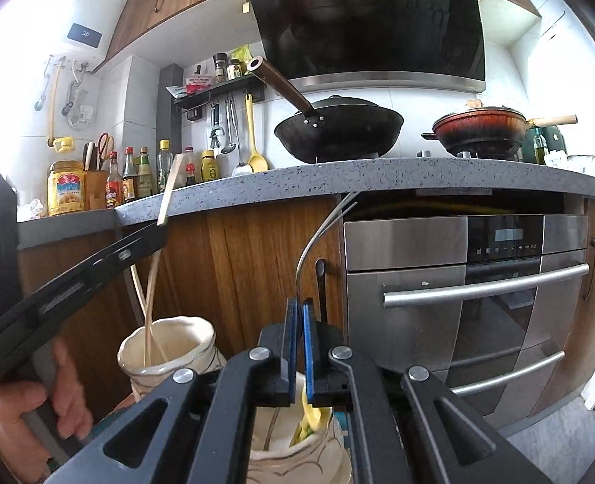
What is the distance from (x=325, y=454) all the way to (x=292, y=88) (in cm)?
49.2

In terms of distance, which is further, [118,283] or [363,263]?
[118,283]

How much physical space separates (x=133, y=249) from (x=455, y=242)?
0.391m

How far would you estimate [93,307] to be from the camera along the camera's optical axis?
0.347m

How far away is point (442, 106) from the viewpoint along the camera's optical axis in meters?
0.737

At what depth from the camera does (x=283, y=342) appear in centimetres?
8.8

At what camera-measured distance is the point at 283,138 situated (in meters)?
0.593

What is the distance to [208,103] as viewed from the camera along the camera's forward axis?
0.865 metres

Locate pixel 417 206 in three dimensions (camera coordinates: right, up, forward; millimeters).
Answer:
(207, 62, 380)

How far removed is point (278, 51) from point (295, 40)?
0.077 meters

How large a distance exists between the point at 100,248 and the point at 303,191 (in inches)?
17.08

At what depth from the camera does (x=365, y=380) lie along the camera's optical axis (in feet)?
0.206

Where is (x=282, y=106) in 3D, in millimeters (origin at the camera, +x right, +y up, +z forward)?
(-61, 546, 867)

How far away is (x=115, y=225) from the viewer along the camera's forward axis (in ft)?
1.322

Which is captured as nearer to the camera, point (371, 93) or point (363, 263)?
point (363, 263)

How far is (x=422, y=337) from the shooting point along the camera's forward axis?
13.70 inches

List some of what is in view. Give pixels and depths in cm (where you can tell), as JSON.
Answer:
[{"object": "cream vase", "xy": [167, 343], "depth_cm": 17.4}, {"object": "thin metal utensil", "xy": [320, 234]}]

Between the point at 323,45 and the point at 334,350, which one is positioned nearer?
the point at 334,350
